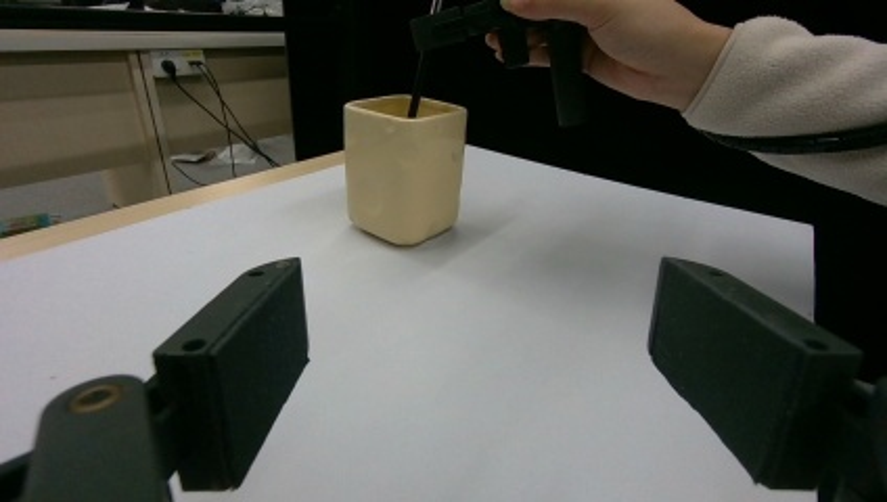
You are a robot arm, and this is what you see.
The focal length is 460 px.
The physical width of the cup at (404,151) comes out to 97 millimeters.
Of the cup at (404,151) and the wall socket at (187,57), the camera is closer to the cup.
